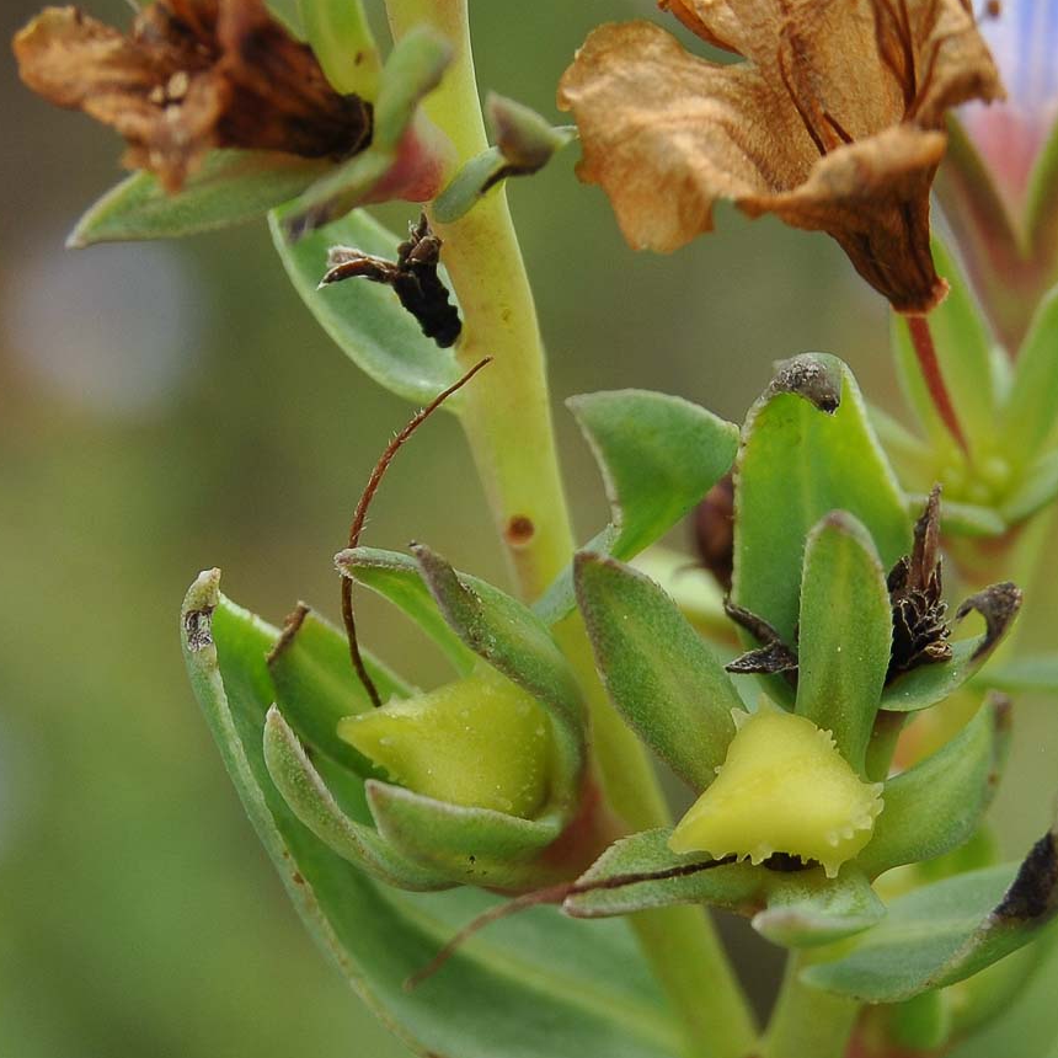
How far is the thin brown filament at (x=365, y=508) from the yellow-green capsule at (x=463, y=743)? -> About 0.8 cm
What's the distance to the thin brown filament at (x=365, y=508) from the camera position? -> About 8.1 cm
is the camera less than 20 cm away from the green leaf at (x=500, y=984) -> Yes
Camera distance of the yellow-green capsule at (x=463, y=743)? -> About 7.9 cm
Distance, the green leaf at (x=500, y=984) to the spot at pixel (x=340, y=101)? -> About 3.4 cm
